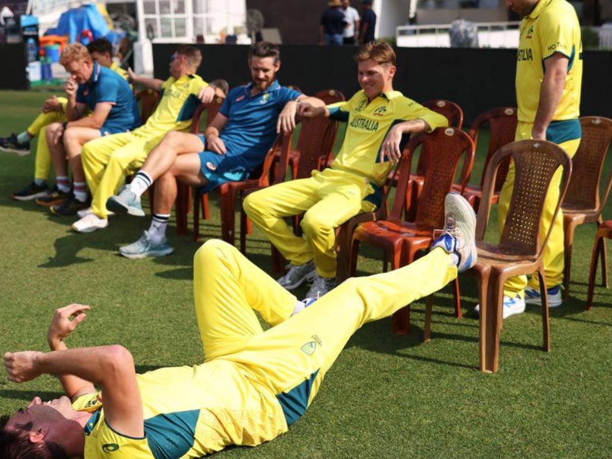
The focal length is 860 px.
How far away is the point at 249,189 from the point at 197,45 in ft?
31.1

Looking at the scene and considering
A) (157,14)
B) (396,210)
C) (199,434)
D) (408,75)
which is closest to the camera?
(199,434)

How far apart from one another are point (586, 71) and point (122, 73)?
211 inches

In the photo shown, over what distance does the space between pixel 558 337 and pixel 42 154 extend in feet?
16.6

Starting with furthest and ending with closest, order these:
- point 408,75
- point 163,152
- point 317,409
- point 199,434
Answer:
1. point 408,75
2. point 163,152
3. point 317,409
4. point 199,434

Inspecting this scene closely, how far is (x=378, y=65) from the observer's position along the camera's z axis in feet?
16.5

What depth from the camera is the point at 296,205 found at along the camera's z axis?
5216mm

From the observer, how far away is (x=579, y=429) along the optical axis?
3.45 m

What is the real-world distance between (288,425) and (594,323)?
2050 mm

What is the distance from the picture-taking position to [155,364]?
4.09 m

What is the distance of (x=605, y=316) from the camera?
15.4ft

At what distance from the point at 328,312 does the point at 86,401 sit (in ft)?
3.20

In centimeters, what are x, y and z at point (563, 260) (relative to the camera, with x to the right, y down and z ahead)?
(144, 17, 487)

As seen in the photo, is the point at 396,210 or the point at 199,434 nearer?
the point at 199,434

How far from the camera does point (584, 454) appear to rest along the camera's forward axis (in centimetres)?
326

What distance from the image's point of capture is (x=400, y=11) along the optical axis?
105 feet

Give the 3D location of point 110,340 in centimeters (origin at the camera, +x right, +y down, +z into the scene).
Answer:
(-101, 57, 439)

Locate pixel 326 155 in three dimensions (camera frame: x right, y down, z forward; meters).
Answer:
(0.15, -0.52, 6.07)

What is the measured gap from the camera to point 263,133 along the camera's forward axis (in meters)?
6.10

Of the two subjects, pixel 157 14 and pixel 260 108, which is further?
pixel 157 14

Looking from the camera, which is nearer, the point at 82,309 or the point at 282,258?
the point at 82,309

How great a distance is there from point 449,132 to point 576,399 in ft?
5.56

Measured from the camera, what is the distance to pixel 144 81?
8.12 metres
